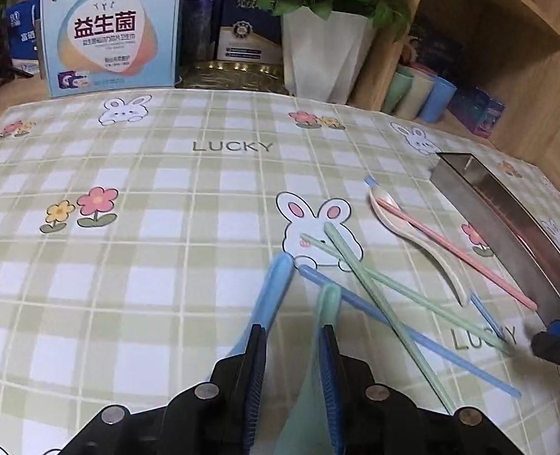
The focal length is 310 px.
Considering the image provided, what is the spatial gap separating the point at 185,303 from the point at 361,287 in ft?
0.442

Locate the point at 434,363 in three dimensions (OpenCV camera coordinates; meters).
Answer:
(0.117, 0.100, 0.197)

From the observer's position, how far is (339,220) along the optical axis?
0.942ft

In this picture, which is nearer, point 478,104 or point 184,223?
point 184,223

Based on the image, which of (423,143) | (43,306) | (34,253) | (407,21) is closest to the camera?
(43,306)

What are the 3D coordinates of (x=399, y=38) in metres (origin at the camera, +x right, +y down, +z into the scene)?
(0.170, -0.279, 0.369)

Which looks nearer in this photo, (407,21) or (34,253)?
(34,253)

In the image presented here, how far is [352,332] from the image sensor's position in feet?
0.681

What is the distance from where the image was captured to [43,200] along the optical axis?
24.2 cm

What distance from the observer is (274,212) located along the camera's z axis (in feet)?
0.916

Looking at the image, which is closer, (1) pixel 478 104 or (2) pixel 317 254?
(2) pixel 317 254

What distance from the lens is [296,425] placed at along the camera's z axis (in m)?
0.154

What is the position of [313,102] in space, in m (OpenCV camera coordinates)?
(0.053, -0.206, 0.483)

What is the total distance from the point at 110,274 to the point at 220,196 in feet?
0.402

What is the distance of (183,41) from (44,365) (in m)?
0.633

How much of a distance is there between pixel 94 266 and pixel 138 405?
0.111 metres

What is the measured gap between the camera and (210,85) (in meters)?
0.536

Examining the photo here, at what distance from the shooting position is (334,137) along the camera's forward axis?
407 millimetres

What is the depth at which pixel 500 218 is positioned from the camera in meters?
0.286

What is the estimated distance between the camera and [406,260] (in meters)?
0.266

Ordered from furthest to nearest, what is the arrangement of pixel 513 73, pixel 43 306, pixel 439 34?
pixel 439 34 → pixel 513 73 → pixel 43 306

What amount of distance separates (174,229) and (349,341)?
161 millimetres

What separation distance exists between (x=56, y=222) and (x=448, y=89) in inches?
27.86
